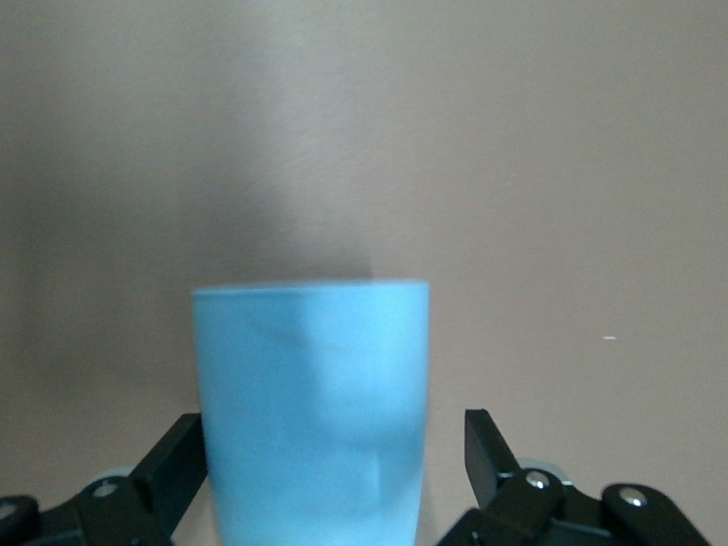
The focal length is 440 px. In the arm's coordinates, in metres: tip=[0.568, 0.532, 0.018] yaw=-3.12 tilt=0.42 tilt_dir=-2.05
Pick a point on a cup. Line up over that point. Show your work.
Cup: pixel (313, 397)
Spot straight below the gripper: (337, 434)
Error right in the image ≈ -0.014 m
Error up in the image ≈ 0.014 m
Image right, in the arm's axes = (cos(yaw), sin(yaw)) = (cos(-3.12), sin(-3.12)) = (-1.000, -0.022)
Image up, in the arm's axes = (-sin(yaw), cos(yaw)) = (0.022, -1.000)
Move = error right · image right + error up · image up = -0.014 · (-1.000, -0.022) + 0.014 · (0.022, -1.000) = (0.014, -0.014) m
Target = tip + move = (0.568, 0.532) + (0.014, -0.014) = (0.582, 0.518) m
Distance to move = √(0.014² + (-0.014)²) = 0.01980 m
Lined up already (within 0.02 m)? 0.01980 < 0.02, so yes
